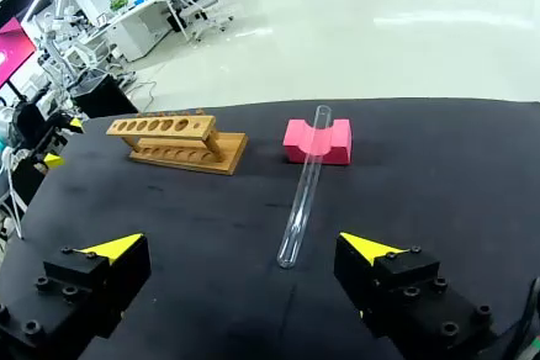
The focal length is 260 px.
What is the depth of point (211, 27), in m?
3.192
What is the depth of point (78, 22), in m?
2.572
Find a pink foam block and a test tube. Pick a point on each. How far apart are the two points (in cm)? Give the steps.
Pink foam block: pixel (332, 143), depth ≈ 29.0 cm
Test tube: pixel (305, 195), depth ≈ 29.6 cm
Difference across the image ≈ 6.8 cm
Depth difference = 29.6 - 29.0 = 0.6 cm
Distance = √(difference across the image² + depth difference²) = √(6.8² + 0.6²) = 6.8 cm
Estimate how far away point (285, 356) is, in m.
0.186
